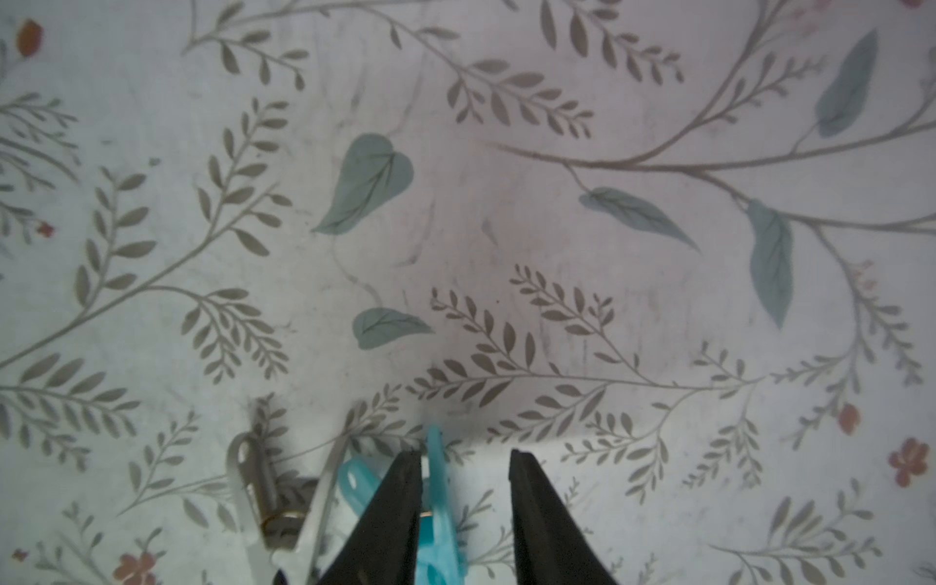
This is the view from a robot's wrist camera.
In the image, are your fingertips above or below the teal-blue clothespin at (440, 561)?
above
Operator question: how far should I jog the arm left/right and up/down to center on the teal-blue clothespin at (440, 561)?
left 0.7 centimetres / down 2.2 centimetres
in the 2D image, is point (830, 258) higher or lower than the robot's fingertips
higher
